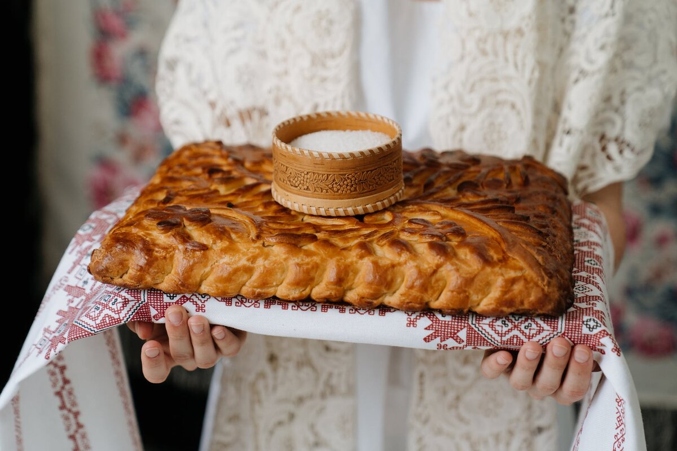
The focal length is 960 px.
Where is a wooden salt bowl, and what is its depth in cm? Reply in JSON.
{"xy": [336, 169], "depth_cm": 72.6}
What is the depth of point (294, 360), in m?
0.975
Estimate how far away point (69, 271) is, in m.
0.811
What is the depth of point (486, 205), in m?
0.760
